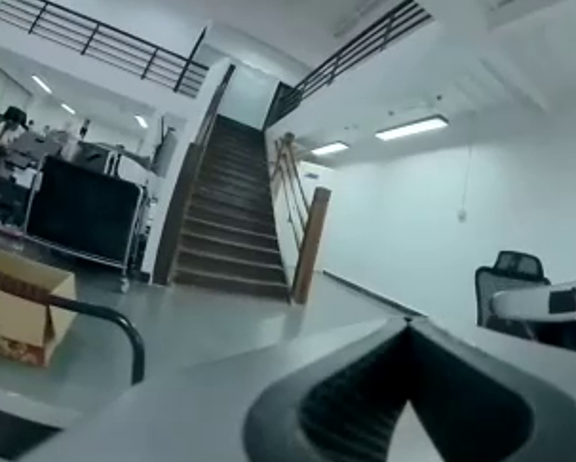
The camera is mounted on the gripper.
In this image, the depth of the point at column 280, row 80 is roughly 848 centimeters.
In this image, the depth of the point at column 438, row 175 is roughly 313 centimeters.
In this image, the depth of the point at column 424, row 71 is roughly 206 centimeters.
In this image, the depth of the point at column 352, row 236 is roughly 472 centimeters.
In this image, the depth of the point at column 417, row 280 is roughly 322 centimeters.
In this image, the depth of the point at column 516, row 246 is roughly 205 centimeters.
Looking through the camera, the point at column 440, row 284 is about 288 centimeters away.
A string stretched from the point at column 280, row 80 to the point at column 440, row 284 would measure 793 centimeters.
